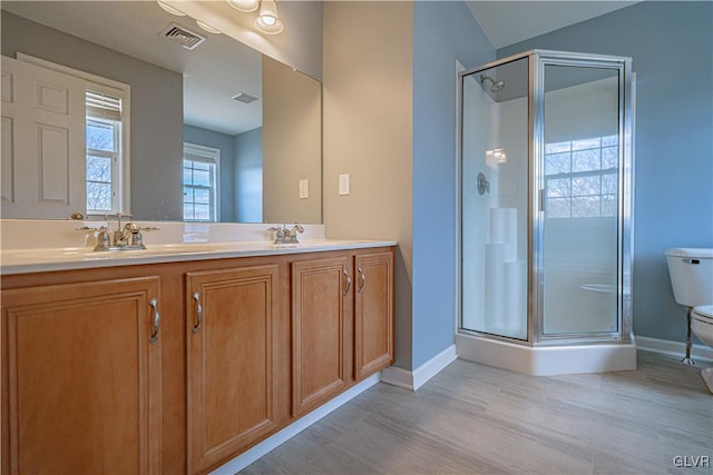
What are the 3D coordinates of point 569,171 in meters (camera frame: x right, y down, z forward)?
(1.59, -0.49, 2.48)

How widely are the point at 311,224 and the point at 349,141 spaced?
58cm

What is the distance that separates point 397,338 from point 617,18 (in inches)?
118

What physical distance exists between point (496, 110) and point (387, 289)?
172 cm

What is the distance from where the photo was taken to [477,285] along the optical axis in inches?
102

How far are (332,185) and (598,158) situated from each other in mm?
1951

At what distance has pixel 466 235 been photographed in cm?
249

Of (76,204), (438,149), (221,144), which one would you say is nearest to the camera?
(76,204)

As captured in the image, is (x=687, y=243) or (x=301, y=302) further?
(x=687, y=243)

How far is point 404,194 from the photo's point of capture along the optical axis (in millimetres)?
1883

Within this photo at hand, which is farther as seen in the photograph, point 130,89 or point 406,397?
point 406,397

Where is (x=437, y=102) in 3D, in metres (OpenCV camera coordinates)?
(0.52, -0.87, 2.14)

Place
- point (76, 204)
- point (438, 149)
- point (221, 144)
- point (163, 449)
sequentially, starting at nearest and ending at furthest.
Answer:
point (163, 449) → point (76, 204) → point (221, 144) → point (438, 149)

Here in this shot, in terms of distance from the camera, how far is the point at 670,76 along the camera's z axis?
2.38 metres

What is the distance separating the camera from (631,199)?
2.23 m

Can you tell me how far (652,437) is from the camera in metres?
1.42

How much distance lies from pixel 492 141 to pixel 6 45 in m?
2.70

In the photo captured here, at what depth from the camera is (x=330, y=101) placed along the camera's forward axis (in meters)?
2.20

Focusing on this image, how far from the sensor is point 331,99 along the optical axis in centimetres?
219

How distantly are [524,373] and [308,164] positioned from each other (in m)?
1.93

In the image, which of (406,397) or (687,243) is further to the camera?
(687,243)

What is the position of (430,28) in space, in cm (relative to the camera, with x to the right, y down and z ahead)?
(46, -129, 204)

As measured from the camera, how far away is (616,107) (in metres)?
2.29
